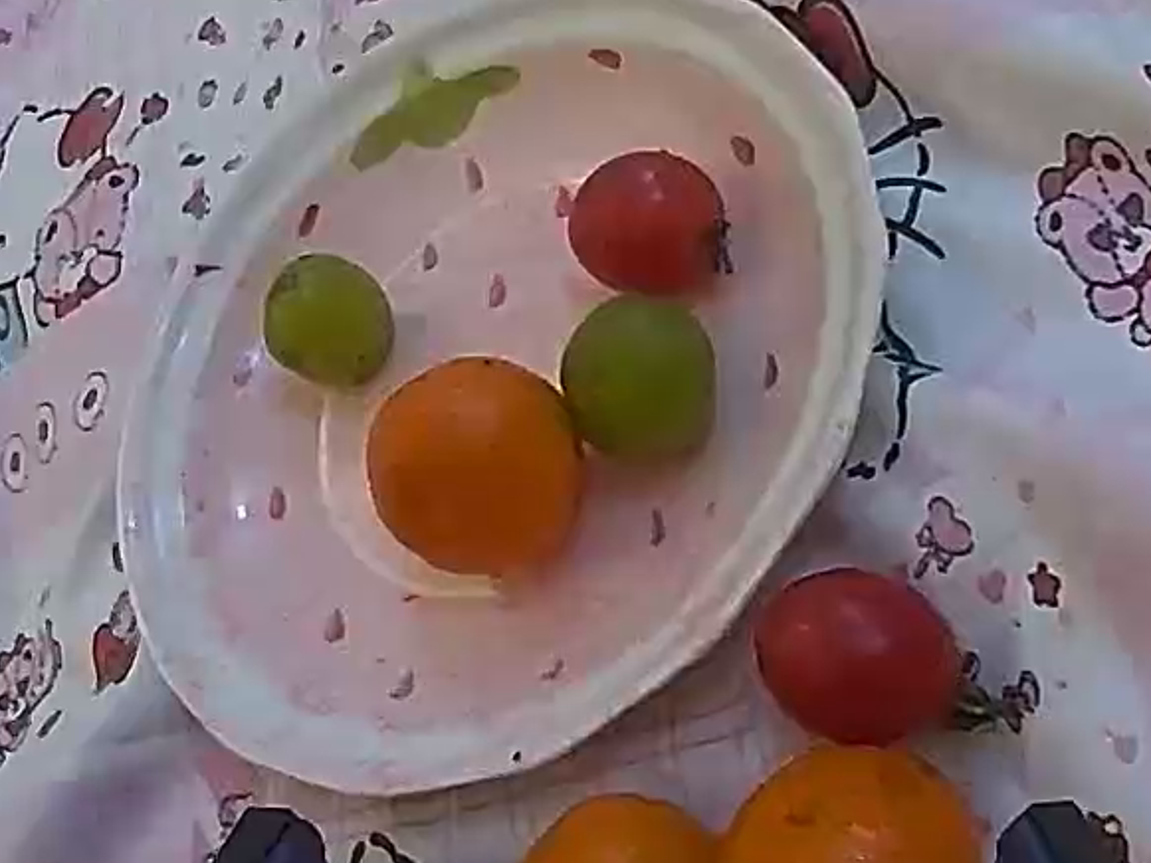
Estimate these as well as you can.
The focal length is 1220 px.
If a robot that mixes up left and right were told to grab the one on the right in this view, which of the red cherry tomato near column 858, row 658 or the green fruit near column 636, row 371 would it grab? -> The green fruit.
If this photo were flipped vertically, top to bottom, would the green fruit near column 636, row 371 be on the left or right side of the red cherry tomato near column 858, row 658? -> Left.
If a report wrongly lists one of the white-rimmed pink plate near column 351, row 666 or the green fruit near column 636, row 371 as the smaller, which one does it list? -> The white-rimmed pink plate.
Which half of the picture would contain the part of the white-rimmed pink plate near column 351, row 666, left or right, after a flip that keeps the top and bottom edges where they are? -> Right.
